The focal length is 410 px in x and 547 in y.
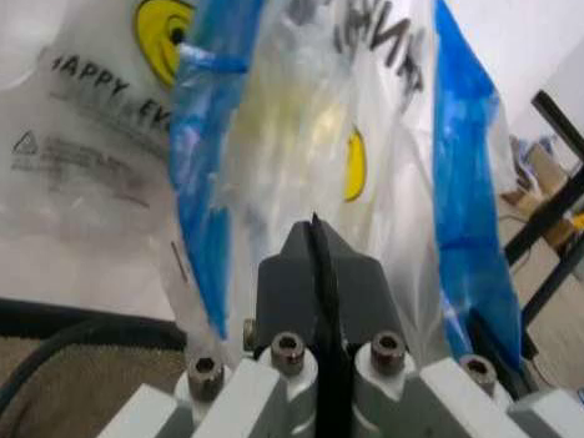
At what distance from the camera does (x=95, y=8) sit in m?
0.324

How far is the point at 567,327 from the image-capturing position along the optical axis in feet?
7.617

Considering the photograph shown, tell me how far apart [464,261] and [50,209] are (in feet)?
1.178

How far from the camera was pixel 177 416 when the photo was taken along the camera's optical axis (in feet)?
0.240

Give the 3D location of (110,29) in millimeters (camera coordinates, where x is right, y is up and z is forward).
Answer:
(-151, 118, 337)

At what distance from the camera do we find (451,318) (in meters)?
0.256

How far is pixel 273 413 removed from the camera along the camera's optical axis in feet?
0.248

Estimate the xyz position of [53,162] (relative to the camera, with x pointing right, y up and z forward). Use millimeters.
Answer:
(-216, 38, 361)

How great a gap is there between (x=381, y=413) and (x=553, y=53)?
66.8 cm

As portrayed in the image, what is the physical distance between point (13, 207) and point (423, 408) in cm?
38.6

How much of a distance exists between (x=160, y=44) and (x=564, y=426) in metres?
0.361

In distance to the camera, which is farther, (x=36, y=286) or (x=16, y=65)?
(x=36, y=286)

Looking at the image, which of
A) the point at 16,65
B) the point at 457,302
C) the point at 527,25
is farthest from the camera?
the point at 527,25

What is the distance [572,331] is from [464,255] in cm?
261.9

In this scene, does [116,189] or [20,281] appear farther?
[20,281]

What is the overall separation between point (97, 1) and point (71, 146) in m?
0.103

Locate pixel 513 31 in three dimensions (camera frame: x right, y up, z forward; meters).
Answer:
(0.293, 0.185, 0.553)

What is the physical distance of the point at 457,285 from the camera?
0.256 meters

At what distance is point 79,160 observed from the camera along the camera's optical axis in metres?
0.379

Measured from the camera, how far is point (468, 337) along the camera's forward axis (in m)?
0.251

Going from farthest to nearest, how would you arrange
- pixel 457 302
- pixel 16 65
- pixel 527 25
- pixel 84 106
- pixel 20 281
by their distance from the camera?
pixel 527 25 → pixel 20 281 → pixel 84 106 → pixel 16 65 → pixel 457 302

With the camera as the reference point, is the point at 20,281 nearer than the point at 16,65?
No

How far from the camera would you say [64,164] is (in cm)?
37.0
